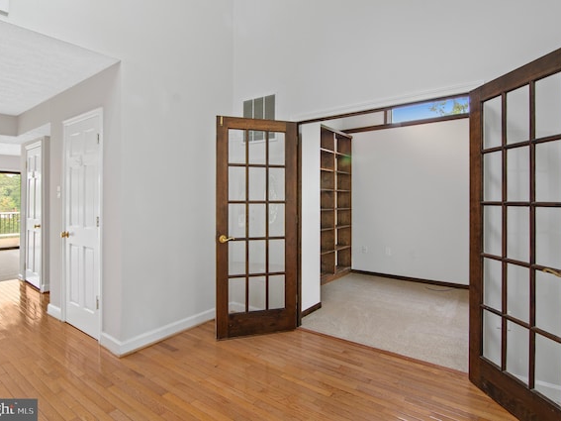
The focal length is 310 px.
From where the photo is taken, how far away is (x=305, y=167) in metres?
3.74

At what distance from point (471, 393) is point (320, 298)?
2.10 m

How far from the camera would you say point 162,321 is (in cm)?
314

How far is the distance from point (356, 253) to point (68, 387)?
191 inches

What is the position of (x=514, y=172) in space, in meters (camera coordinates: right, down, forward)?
(1.61, -0.26, 2.11)

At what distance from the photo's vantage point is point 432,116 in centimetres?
505

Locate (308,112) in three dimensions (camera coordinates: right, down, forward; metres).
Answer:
(0.29, -1.01, 3.21)

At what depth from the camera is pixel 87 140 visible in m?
3.22

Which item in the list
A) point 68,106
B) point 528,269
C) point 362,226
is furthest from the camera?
point 362,226

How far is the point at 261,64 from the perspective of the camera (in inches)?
143

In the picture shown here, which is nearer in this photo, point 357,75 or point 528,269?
point 528,269

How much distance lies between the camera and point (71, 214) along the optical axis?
3482mm

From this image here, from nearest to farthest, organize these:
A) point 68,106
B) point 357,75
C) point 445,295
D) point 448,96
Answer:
point 448,96 < point 357,75 < point 68,106 < point 445,295

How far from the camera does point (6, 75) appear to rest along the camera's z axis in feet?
10.3

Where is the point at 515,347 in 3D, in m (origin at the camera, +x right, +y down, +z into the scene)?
(1.65, 0.95, 2.15)

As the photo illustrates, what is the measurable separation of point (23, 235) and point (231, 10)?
4.82m

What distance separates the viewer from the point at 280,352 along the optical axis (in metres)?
2.83

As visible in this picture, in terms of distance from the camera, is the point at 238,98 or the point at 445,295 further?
the point at 445,295

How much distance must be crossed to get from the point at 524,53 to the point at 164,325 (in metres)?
3.74

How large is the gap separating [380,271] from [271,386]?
157 inches

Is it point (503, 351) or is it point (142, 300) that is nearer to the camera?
point (503, 351)

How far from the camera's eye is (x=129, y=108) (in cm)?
282

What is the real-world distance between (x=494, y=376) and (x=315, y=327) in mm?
1691
